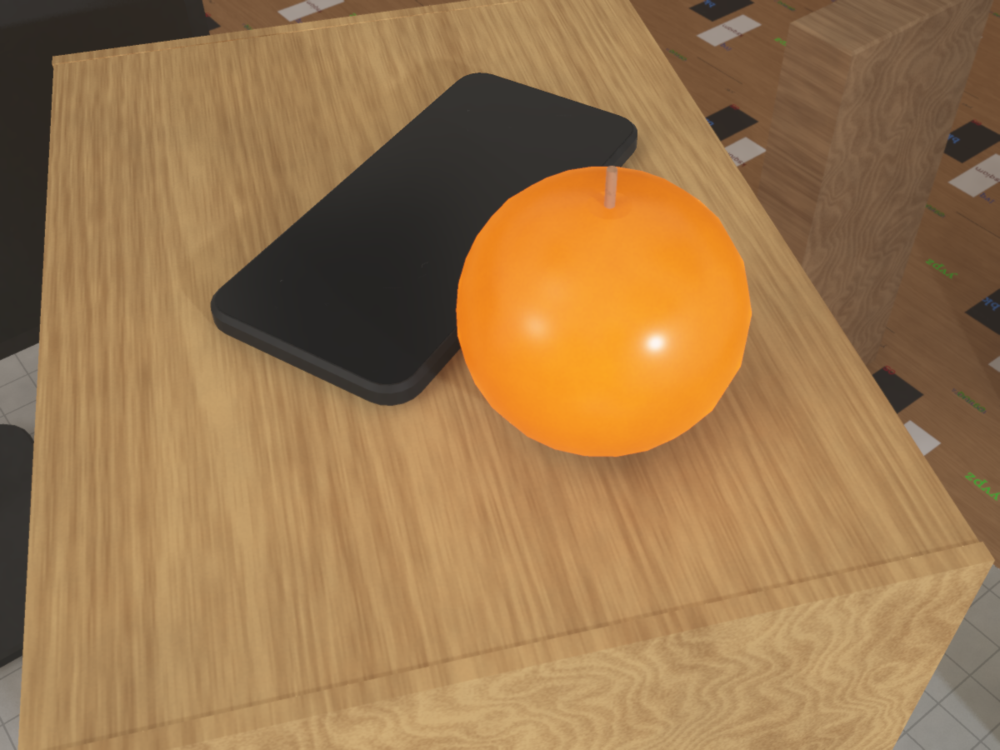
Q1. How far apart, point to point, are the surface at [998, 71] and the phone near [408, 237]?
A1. Around 267.2 cm.

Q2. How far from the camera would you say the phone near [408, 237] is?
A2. Around 34.7 cm.

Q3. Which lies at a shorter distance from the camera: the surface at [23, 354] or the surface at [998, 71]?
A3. The surface at [23, 354].

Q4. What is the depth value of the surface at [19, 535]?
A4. Around 66.3 cm.

